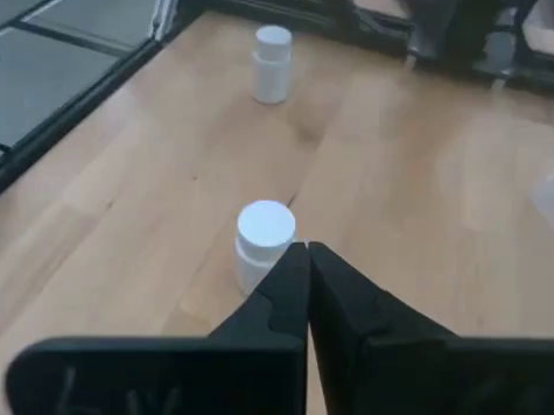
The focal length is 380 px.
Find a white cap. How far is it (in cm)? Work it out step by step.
Location: (273, 35)
Endpoints: (273, 26), (273, 61)
Apparent size = 61 - 26 = 35 px
True size ~ 3.6 cm
Depth = focal length * true size / apparent size = 380 * 3.6 / 35 = 39.1 cm
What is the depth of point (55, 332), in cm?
25.3
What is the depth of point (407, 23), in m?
0.507
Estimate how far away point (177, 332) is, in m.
0.258
